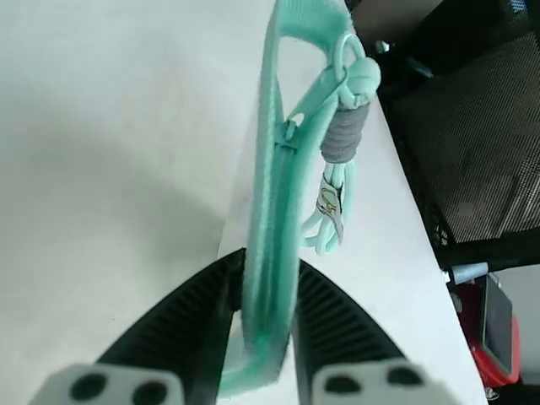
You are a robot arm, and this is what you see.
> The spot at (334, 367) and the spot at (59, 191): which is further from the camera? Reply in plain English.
The more distant is the spot at (59, 191).
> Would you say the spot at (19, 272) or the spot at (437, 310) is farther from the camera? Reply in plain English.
The spot at (437, 310) is the more distant one.
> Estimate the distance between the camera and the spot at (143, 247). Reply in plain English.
Close to 26.0 cm.
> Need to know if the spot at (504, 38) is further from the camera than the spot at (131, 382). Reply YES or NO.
YES.
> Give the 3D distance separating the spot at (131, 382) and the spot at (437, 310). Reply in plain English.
About 45.0 cm, straight-line.
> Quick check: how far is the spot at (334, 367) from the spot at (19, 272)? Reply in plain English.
roughly 19.8 cm
